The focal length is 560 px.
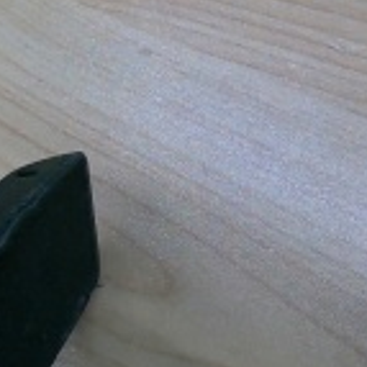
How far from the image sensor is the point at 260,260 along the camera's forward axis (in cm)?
10.1

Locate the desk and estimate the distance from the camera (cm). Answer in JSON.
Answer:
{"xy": [317, 52], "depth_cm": 11.8}

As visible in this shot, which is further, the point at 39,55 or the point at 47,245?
the point at 39,55

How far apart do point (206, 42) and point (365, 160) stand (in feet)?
0.14

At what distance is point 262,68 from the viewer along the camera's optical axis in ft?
0.39

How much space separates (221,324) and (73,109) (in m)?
0.06

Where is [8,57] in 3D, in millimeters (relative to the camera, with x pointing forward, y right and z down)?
(130, -37, -28)

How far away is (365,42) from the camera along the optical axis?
11.7 centimetres

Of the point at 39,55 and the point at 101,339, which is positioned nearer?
the point at 101,339

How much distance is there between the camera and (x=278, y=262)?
100 millimetres

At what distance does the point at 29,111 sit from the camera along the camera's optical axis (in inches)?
4.84

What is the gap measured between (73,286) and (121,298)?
0.054ft

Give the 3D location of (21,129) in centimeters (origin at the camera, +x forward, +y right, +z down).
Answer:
(12.1, -3.2, -1.1)

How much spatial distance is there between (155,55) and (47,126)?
2.7cm

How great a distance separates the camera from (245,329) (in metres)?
0.10

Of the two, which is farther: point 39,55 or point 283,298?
point 39,55

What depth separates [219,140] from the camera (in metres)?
0.11

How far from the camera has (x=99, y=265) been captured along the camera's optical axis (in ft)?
0.35
